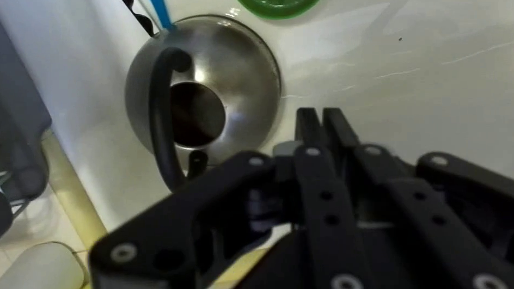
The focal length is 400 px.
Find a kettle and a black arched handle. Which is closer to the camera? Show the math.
Kettle: at (204, 73), depth ≈ 41.0 cm
Black arched handle: at (172, 61), depth ≈ 36.1 cm
Depths: 36.1 < 41.0
Answer: black arched handle
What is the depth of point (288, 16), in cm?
45.2
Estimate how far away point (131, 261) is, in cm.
8.2
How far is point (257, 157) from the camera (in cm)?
12.2
